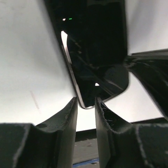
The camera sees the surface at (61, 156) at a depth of 6.7 centimeters.
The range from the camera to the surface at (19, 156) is 3.3 centimeters.
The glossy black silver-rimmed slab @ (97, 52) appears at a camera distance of 14.8 centimeters.
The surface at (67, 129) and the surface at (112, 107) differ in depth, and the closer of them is the surface at (67, 129).
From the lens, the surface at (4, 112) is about 14.7 centimeters away.
